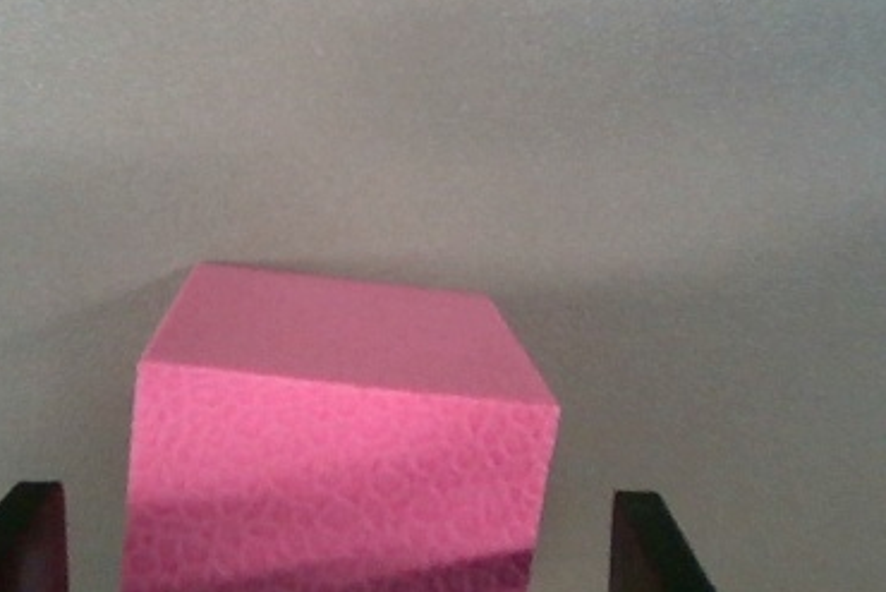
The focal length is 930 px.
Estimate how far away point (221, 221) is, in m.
0.181
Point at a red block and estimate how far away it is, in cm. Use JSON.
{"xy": [336, 535], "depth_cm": 12.9}
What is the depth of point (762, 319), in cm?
19.1
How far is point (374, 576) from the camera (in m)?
0.130
